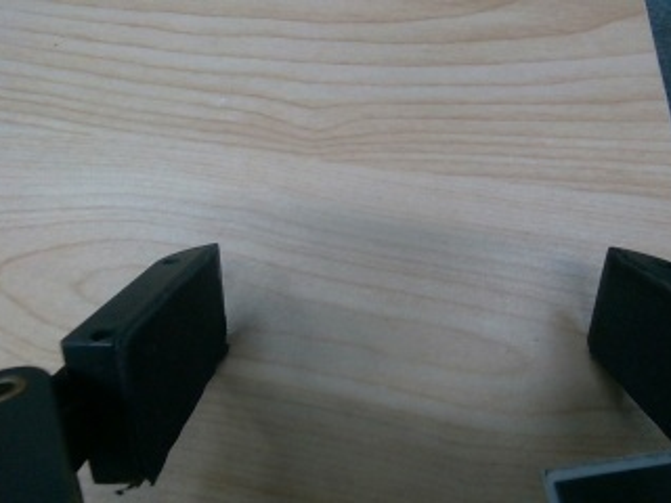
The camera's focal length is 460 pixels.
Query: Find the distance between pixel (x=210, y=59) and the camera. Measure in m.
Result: 0.146 metres
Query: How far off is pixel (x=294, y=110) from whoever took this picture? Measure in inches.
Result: 5.3 inches
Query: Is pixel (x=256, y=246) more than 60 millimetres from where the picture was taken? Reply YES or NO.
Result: YES
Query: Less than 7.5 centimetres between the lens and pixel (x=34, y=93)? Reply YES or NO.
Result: NO
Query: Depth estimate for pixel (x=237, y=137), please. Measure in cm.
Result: 13.0 centimetres
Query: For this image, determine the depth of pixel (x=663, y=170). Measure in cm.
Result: 11.7 centimetres
